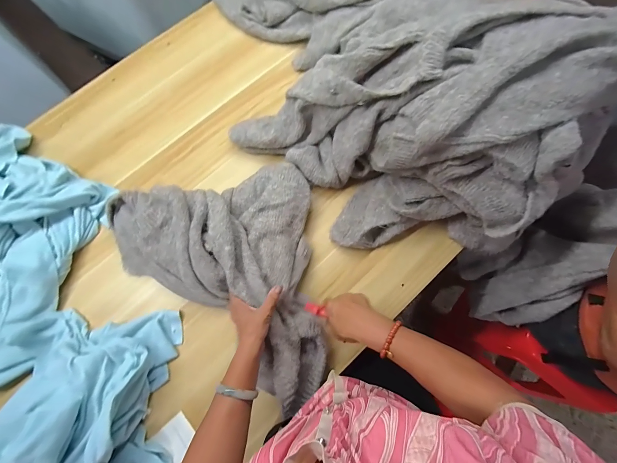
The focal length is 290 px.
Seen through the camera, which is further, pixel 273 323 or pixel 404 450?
pixel 273 323

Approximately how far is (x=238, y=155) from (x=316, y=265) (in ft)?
1.131

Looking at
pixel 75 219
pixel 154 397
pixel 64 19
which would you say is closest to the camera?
pixel 154 397

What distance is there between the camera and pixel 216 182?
725 millimetres

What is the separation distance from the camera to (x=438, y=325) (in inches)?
49.16

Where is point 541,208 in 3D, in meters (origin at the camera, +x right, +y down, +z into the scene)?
(0.446, -0.045, 0.533)

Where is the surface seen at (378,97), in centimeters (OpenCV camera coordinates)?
(13.3, -25.3, 53.1)

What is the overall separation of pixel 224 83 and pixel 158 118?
0.204m

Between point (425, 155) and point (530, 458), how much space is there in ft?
1.510

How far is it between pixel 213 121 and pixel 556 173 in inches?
31.65

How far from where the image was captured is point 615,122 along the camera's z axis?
0.897 meters

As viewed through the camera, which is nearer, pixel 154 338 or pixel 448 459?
pixel 448 459

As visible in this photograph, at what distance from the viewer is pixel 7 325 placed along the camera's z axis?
1.987ft

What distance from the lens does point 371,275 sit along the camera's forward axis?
0.654 meters

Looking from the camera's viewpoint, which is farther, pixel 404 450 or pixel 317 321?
pixel 317 321

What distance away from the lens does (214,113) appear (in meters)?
0.768

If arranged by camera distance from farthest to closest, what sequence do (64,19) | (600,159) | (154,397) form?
(64,19) → (600,159) → (154,397)

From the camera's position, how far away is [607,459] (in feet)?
3.713

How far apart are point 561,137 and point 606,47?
0.159 metres

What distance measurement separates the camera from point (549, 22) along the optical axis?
485 mm

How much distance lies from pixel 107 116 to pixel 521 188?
0.996 meters

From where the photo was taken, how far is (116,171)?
73.1cm

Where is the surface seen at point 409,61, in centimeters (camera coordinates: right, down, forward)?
(18.5, -31.1, 51.3)
